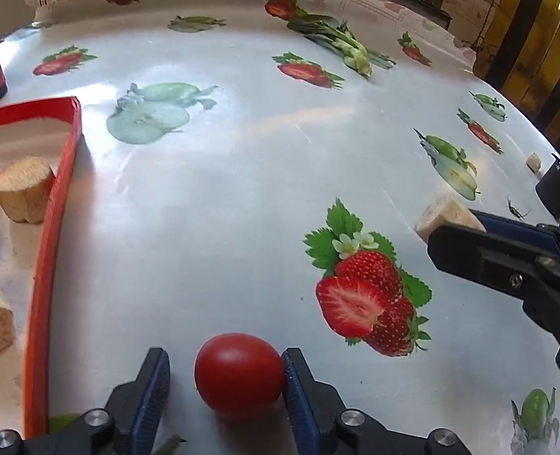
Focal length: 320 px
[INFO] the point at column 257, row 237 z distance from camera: 0.165 meters
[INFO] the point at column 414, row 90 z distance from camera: 0.388 meters
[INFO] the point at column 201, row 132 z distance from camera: 0.211 meters
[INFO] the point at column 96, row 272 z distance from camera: 0.131 meters
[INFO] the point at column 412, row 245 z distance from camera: 0.193 meters
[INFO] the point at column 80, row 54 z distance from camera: 0.277 meters
